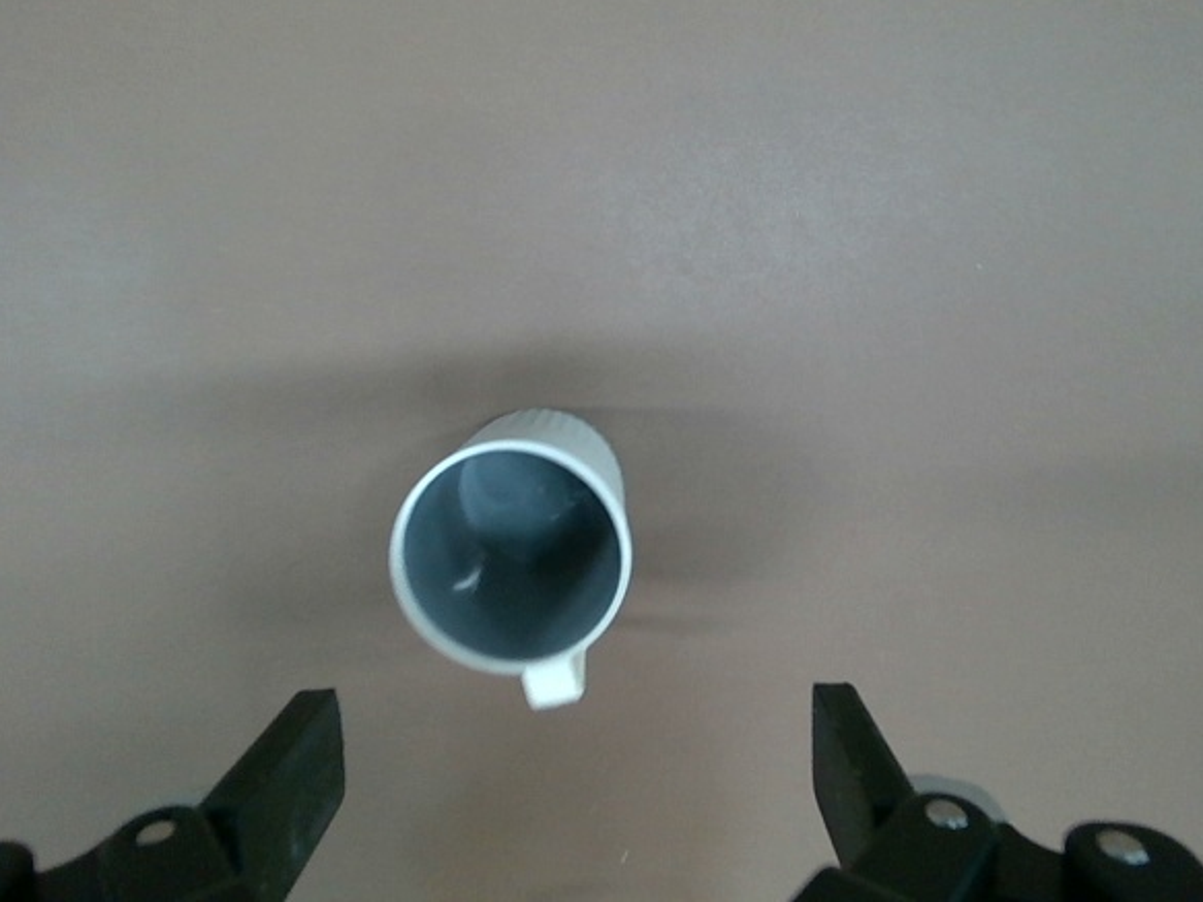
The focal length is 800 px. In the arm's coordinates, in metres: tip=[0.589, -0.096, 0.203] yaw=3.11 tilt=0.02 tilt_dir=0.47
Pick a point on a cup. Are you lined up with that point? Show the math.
Cup: pixel (510, 554)
Going straight down, the gripper lands at: (610, 482)
Gap right in the image ≈ -0.047 m
Gap up in the image ≈ -0.034 m
Image right, in the arm's axes = (cos(yaw), sin(yaw)) = (cos(3.11), sin(3.11)) = (-1.000, 0.032)
Image up, in the arm's axes = (-sin(yaw), cos(yaw)) = (-0.032, -1.000)
Move = gap right * image right + gap up * image up = -0.047 * (-1.000, 0.032) + (-0.034) * (-0.032, -1.000) = (0.048, 0.032) m
Goal = tip + move = (0.589, -0.096) + (0.048, 0.032) = (0.637, -0.064) m
Length of the move = sqrt(0.048^2 + 0.032^2) = 0.058 m
Lined up (within 0.02 m)? 0.058 >= 0.02, so no
